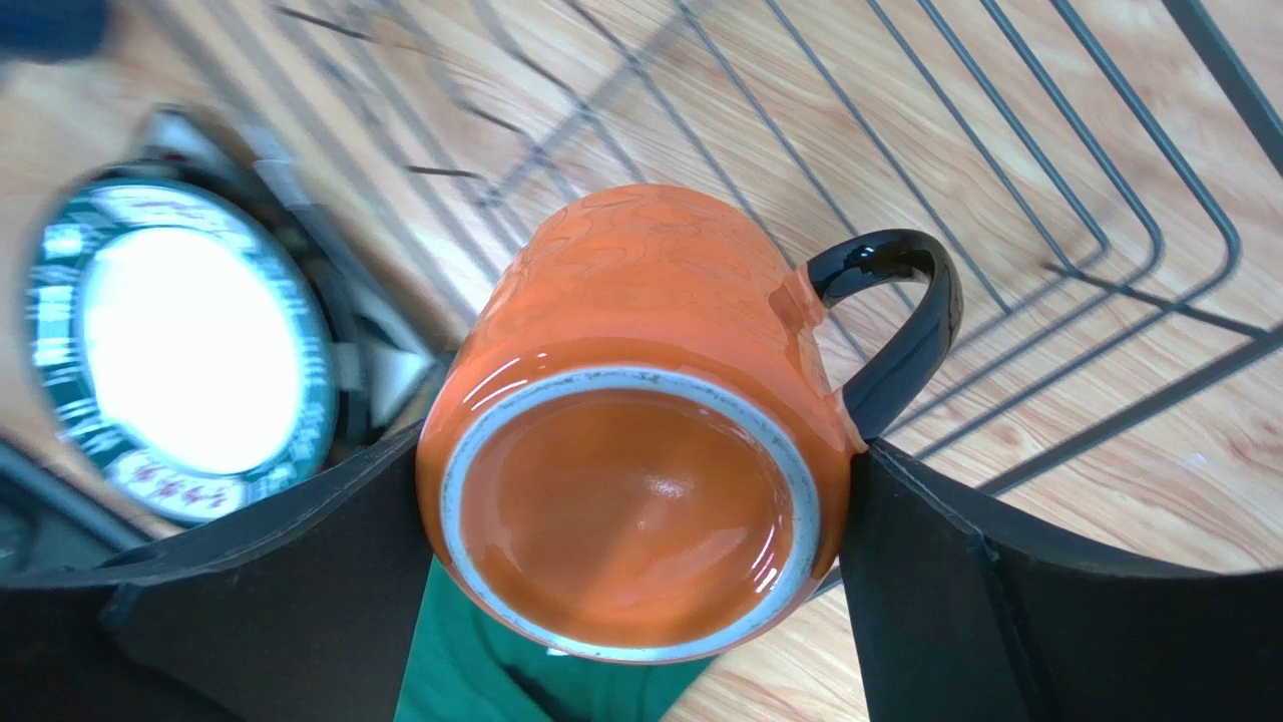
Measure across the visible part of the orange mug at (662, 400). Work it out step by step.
True size ≈ 7.6 cm
Opposite edges: (487, 305), (847, 501)
Size in pixels = √((847 − 487)² + (501 − 305)²) = 410 px
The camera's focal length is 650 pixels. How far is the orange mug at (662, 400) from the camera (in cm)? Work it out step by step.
Distance from the camera = focal length × true size / size in pixels = 650 × 7.6 / 410 = 12.0 cm
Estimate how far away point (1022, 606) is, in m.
0.068
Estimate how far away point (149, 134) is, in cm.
35.9
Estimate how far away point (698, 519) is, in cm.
11.8
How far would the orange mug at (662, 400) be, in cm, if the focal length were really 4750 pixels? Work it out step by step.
Distance from the camera = focal length × true size / size in pixels = 4750 × 7.6 / 410 = 88.0 cm
